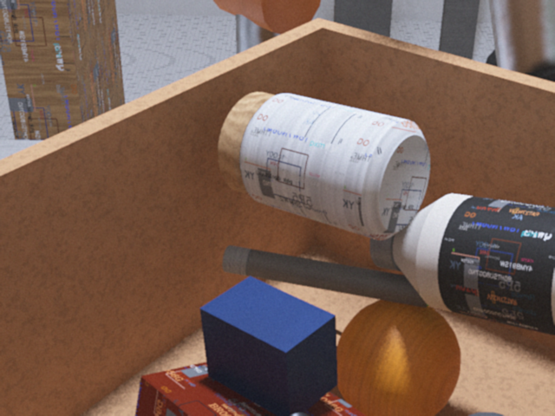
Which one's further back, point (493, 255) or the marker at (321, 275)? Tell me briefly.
The more distant is the marker at (321, 275).
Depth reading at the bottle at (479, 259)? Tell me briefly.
Maybe 40.7 cm.
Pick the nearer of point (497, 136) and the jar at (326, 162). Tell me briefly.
Looks like the jar at (326, 162).
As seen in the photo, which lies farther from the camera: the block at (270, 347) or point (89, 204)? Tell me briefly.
I'd go with point (89, 204).
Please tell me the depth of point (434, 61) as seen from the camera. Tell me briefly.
Somewhere near 52.0 cm.
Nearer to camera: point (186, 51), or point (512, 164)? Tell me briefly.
That's point (512, 164).
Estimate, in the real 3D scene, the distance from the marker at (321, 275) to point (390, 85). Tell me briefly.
My estimate is 14.1 cm.
